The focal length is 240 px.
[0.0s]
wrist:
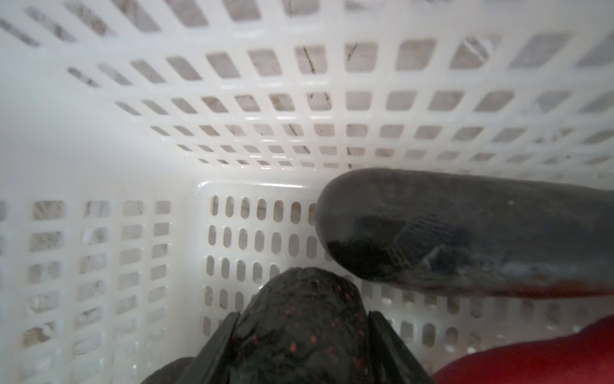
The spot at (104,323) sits 102 mm from the camera.
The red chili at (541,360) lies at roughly 86 mm from the camera.
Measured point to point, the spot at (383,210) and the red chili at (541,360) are 78 mm apart.
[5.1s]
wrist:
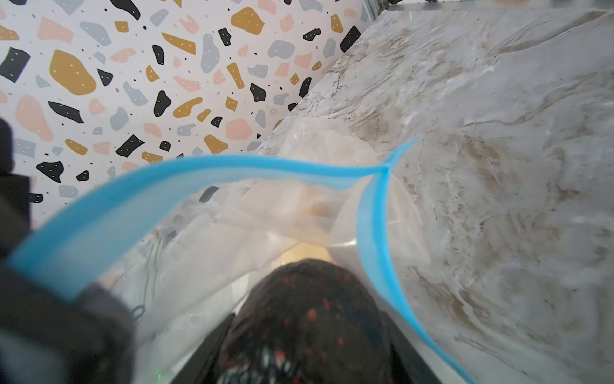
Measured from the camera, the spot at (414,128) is 304 mm away.
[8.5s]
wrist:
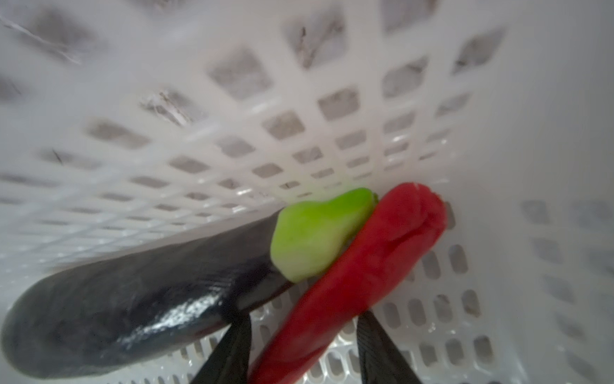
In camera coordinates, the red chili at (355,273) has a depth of 78 mm.
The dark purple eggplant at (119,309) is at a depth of 84 mm.
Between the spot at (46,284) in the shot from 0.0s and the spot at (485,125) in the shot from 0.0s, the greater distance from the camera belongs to the spot at (46,284) in the shot from 0.0s.
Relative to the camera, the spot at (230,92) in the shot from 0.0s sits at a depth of 63 mm.
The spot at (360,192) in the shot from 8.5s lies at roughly 82 mm from the camera.
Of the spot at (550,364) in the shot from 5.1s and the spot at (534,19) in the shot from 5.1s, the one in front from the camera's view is the spot at (550,364) in the shot from 5.1s.
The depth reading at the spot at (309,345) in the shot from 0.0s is 66 mm.
